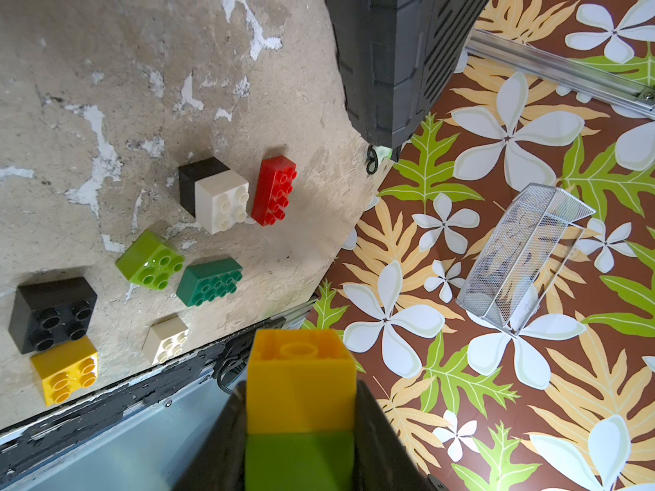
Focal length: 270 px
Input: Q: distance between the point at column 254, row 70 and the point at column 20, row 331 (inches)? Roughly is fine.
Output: Roughly 8in.
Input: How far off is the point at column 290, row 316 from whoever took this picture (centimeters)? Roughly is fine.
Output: Roughly 67cm.
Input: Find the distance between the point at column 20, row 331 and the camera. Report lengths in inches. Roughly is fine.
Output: Roughly 5in.
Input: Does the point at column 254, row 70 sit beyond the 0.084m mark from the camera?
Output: Yes.
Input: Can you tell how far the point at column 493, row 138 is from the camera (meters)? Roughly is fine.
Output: Roughly 0.70m.
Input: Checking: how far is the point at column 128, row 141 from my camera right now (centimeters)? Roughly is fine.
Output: Roughly 15cm.
